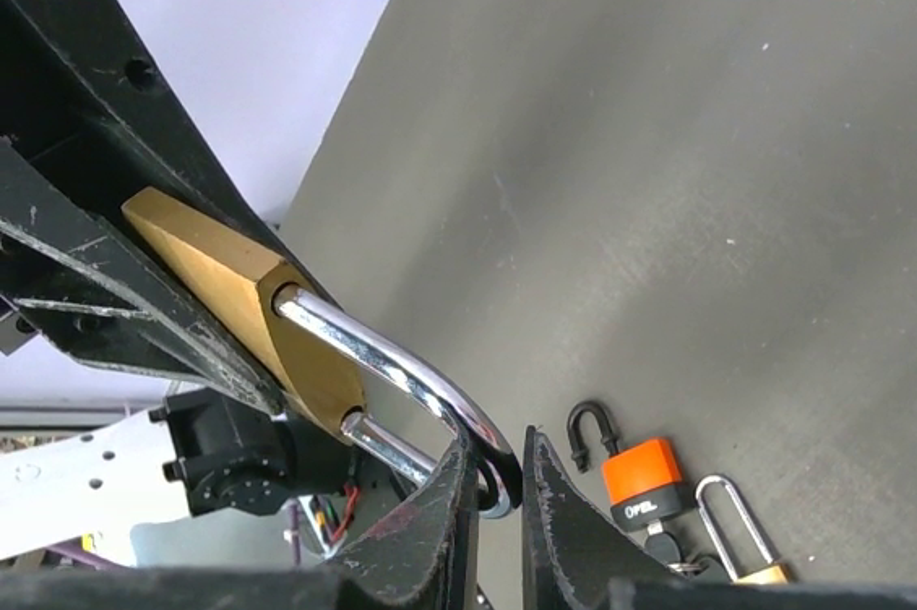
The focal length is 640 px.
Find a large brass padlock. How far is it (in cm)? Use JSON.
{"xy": [776, 570], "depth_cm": 31.2}
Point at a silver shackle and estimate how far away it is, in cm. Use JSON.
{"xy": [301, 307], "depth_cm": 13.3}
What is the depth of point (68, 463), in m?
0.395
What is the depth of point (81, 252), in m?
0.143
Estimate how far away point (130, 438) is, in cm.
41.7
